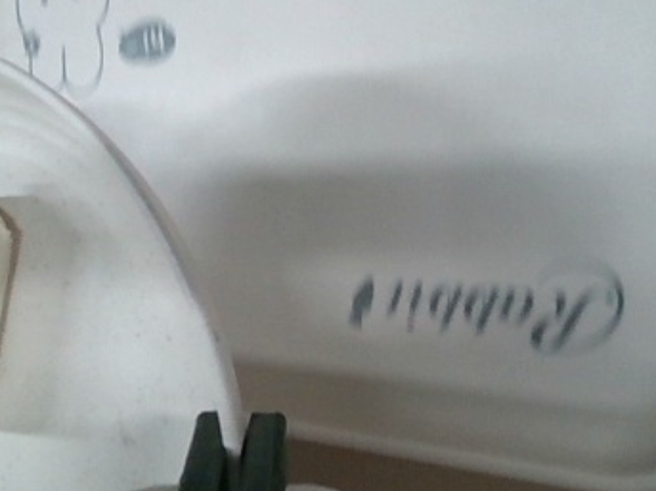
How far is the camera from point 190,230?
0.925 feet

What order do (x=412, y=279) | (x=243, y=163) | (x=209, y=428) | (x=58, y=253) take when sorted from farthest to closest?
(x=243, y=163) → (x=412, y=279) → (x=58, y=253) → (x=209, y=428)

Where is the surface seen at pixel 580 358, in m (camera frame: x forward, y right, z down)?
(0.229, 0.075, 0.033)

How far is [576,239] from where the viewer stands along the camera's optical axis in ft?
0.738

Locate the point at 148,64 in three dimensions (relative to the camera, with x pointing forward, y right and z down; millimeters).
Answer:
(281, -70, -71)

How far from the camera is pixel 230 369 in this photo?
0.509ft

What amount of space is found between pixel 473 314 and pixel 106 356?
0.119m

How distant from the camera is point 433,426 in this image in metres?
0.251

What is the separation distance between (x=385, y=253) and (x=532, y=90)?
0.070m

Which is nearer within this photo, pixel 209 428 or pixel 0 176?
pixel 209 428

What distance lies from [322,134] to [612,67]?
0.310 ft

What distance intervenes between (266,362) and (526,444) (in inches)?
3.69

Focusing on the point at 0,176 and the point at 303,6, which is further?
the point at 303,6

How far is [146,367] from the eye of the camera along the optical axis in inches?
6.66

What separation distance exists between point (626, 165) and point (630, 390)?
0.216 ft

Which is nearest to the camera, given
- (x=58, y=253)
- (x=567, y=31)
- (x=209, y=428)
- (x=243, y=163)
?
(x=209, y=428)

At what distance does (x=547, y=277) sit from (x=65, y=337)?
0.461 ft

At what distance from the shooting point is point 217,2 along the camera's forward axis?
26.5cm

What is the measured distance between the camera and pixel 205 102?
27.2 cm

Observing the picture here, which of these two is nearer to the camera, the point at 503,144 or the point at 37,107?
the point at 37,107

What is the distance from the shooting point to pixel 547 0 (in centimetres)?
21.9

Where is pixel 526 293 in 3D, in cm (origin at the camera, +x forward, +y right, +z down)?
(23.3, 6.1, 1.4)

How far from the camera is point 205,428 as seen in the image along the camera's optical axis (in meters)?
0.152
